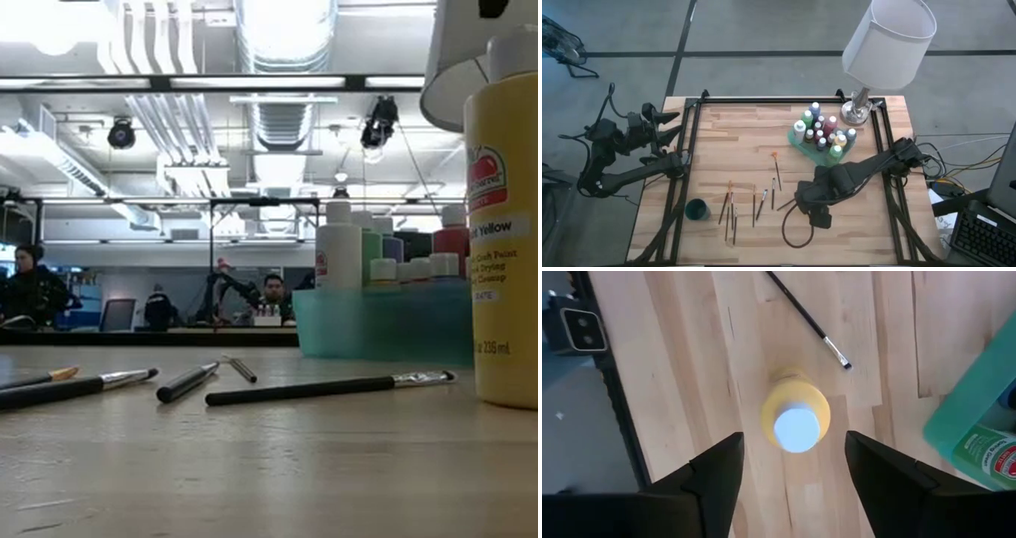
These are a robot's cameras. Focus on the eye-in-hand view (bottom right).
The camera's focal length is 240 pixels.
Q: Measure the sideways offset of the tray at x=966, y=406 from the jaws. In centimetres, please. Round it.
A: Around 19 centimetres right.
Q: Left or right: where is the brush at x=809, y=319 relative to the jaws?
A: Right, no doubt.
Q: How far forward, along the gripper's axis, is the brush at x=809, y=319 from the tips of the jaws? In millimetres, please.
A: 193 millimetres or so.
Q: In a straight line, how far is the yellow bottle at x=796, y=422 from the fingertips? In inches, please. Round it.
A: 1 inch.
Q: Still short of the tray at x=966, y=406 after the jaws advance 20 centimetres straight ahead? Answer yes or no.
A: no
